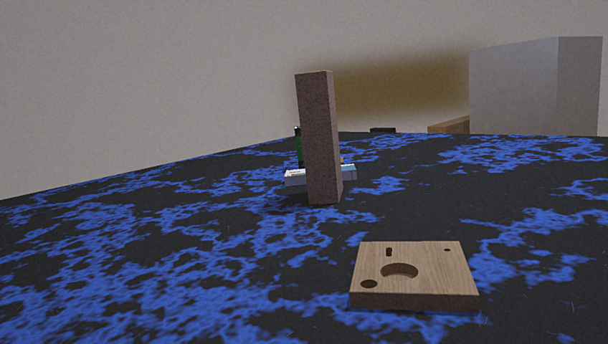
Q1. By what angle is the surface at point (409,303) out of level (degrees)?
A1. 90

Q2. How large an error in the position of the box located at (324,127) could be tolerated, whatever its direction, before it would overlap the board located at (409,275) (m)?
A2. 0.17

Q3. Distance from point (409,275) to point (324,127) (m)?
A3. 0.25

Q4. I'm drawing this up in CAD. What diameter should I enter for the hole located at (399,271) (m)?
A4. 0.03

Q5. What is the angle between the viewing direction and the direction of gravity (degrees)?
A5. 77

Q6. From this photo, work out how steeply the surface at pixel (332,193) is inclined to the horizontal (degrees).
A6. 90

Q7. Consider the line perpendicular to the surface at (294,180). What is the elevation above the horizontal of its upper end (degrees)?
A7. 0

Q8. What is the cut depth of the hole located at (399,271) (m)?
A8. 0.01

